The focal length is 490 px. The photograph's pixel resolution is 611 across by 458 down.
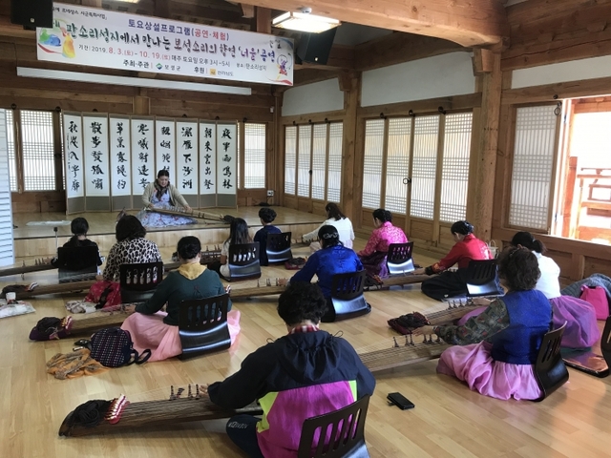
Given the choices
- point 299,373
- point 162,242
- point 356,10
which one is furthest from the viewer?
point 162,242

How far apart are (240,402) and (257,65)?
4.36 metres

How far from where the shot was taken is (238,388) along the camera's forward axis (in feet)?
6.15

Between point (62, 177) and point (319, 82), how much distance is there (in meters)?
4.92

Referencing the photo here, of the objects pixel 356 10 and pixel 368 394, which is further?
pixel 356 10

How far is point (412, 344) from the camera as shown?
119 inches

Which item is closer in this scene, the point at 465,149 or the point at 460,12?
the point at 460,12

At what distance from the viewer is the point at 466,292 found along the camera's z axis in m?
4.49

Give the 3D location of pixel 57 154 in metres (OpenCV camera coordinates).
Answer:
(-4.32, -1.31, 8.53)

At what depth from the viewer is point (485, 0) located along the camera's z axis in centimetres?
509

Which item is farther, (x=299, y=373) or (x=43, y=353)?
(x=43, y=353)

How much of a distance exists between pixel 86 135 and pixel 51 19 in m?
4.28

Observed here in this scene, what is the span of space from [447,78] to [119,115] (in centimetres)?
563

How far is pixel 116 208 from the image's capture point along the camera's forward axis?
8.84 meters

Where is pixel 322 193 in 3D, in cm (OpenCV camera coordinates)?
(32, -68, 925)

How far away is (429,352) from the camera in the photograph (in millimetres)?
2941

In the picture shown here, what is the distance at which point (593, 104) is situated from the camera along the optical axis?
5293 millimetres

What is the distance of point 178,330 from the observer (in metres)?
3.04

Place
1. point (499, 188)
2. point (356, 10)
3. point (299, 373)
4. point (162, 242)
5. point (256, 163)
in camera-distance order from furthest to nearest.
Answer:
point (256, 163) → point (162, 242) → point (499, 188) → point (356, 10) → point (299, 373)

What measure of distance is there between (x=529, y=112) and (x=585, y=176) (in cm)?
134

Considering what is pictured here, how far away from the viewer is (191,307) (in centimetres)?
294

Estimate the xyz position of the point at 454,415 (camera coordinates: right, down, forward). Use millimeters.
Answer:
(767, 958, 2510)

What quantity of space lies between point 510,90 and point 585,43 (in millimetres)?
906
